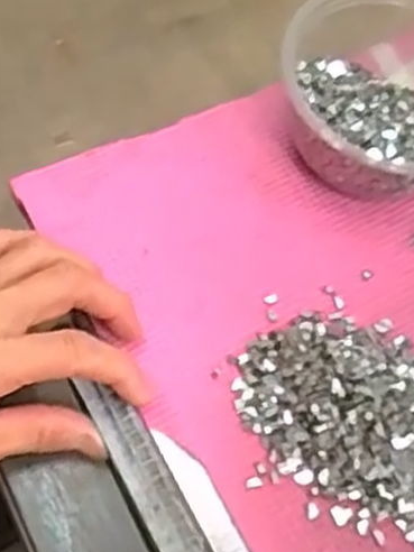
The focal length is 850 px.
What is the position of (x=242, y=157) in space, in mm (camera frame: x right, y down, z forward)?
(19, -63, 450)

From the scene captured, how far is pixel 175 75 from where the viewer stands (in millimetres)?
481

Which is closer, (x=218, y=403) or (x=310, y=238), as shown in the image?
(x=218, y=403)

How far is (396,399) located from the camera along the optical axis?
37.9 cm

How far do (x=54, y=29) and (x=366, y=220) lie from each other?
212 millimetres

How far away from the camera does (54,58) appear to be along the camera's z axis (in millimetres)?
481

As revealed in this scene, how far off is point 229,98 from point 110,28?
87mm

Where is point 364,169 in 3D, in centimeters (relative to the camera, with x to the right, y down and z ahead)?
(7.5, -5.1, 41.0)

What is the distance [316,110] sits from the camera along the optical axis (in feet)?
1.343

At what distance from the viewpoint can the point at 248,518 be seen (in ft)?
1.201

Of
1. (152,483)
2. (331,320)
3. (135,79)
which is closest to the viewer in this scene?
(152,483)

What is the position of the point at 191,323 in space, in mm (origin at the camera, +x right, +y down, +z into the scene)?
(-8, 22, 405)

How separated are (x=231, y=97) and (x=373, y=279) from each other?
0.131 m

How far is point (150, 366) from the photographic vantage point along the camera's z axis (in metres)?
0.392

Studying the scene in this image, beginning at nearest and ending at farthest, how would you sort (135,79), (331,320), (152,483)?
(152,483), (331,320), (135,79)

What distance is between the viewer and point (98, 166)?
434 millimetres

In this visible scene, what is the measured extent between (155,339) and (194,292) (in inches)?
1.27

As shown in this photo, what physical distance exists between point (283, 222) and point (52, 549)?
19.1 cm

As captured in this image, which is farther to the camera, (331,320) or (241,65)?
(241,65)

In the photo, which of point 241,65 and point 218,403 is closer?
point 218,403

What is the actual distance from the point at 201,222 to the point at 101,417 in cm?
11.2

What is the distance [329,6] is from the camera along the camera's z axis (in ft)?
1.396

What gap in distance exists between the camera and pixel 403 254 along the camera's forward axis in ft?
1.439
